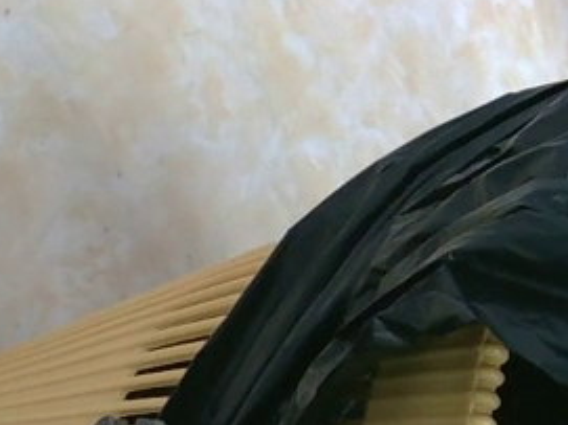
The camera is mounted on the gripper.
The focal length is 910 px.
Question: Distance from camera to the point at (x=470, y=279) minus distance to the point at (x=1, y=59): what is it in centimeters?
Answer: -28.8 centimeters.

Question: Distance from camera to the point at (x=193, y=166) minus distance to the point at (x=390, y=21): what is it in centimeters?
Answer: -12.3 centimeters.

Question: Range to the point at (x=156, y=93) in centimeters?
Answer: 46.4 centimeters.

